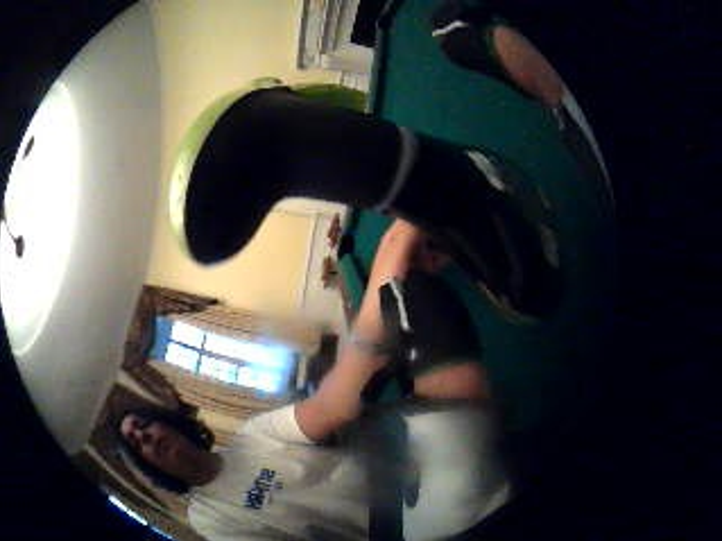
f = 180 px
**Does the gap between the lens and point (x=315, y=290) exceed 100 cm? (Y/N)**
Y

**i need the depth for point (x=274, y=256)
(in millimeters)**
2063 mm

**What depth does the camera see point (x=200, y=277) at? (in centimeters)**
183 cm

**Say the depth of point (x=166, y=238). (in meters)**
1.61 m

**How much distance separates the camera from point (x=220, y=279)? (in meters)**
1.91 m

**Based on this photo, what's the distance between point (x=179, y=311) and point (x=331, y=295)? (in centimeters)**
214 cm

